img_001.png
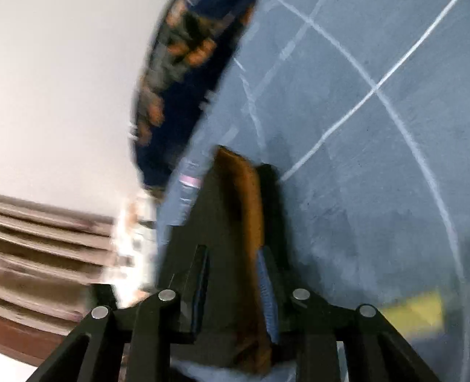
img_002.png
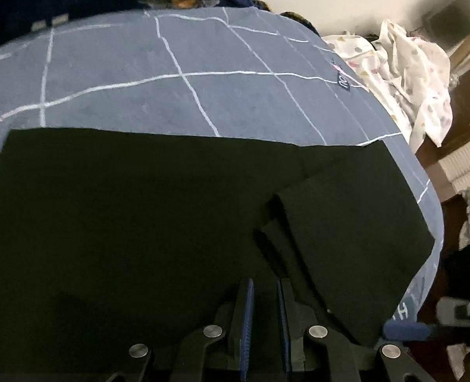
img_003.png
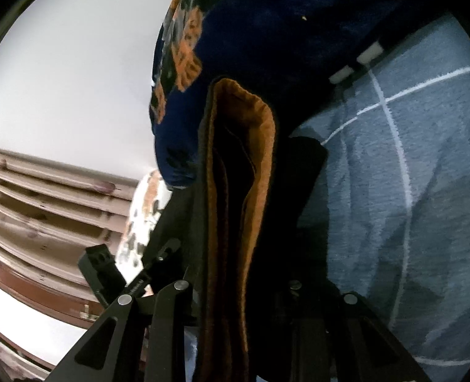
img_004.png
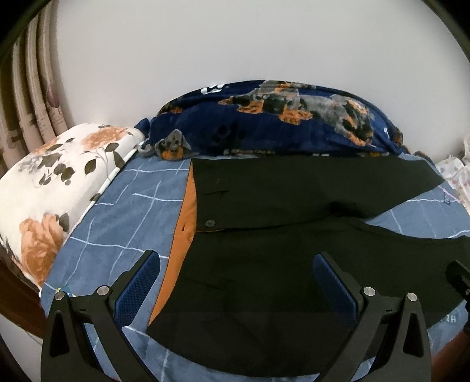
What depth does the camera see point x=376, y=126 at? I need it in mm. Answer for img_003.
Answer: Looks like 73 millimeters.
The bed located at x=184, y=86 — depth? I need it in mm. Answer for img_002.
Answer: The camera is 191 millimeters from the bed located at x=184, y=86.
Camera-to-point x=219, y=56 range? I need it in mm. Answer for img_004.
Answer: That's 416 millimeters.
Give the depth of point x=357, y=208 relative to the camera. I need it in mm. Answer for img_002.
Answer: 198 millimeters.
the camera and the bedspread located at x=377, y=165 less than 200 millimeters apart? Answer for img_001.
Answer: yes
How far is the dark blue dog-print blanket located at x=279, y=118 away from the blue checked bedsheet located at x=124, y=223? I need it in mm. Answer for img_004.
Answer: 398 millimeters
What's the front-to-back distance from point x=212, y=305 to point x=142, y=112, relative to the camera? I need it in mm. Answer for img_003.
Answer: It's 356 millimeters deeper.
